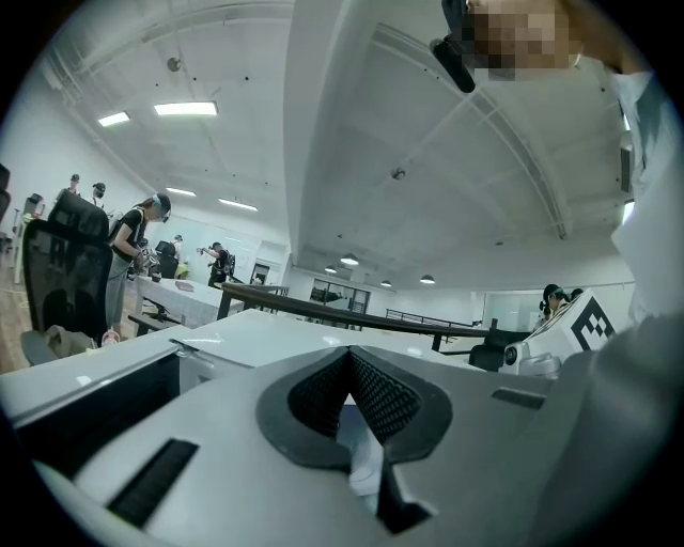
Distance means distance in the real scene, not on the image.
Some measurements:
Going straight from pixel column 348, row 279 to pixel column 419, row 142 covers 5.08m.
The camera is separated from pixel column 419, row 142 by 1.91m.
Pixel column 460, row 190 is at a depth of 2.53m.
